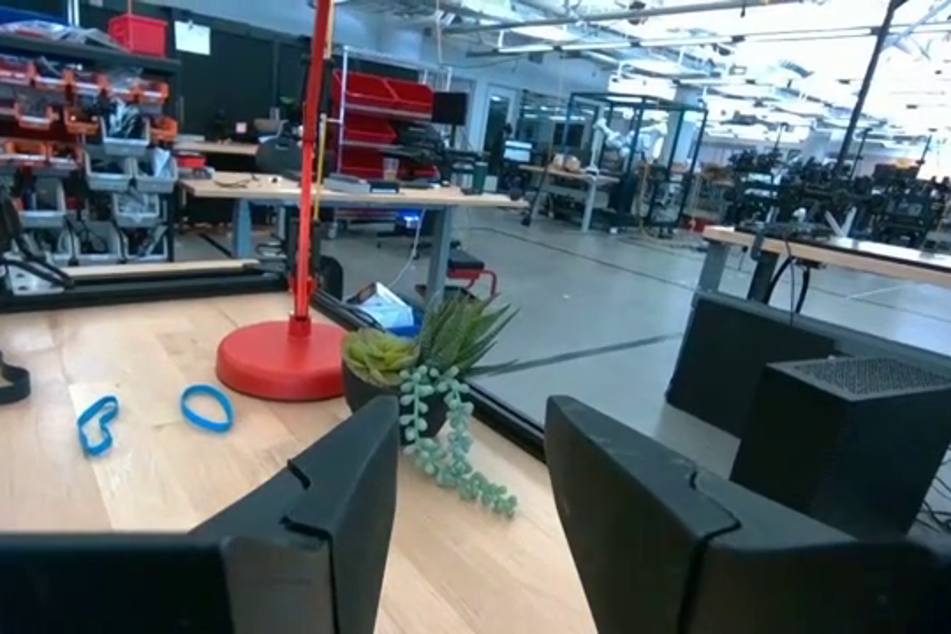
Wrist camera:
the plant near (379,353) distance (gripper tips) = 33.8 cm
